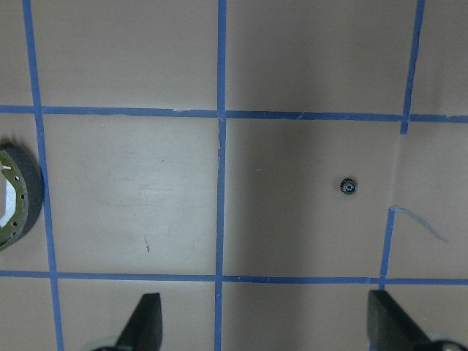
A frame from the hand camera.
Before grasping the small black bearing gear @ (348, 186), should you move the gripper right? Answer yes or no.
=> Yes.
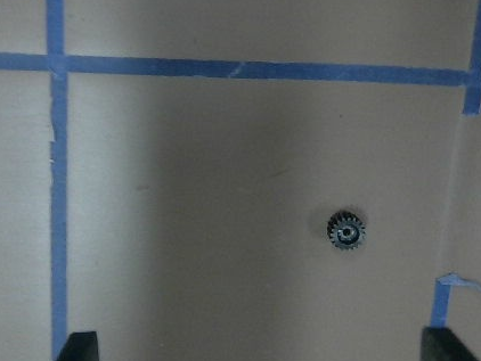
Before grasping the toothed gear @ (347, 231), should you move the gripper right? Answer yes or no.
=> Yes.
